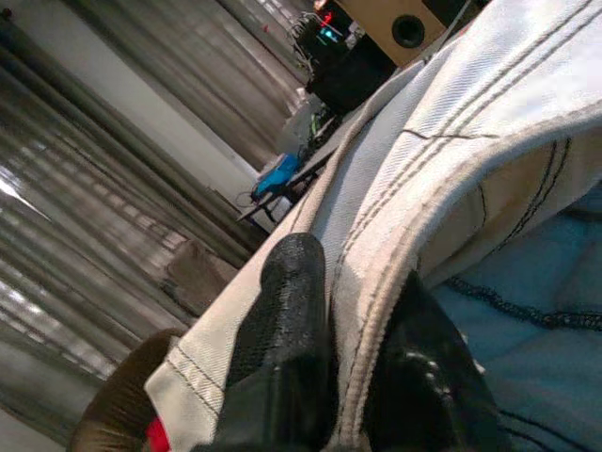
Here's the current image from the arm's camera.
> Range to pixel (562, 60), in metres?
about 0.078 m
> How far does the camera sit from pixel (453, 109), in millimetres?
about 90 mm
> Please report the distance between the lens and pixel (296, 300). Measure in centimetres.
about 6.4 cm
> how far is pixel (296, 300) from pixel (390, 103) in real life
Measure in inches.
about 3.5 in
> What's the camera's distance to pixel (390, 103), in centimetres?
about 12.8 cm
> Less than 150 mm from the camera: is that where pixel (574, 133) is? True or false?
true
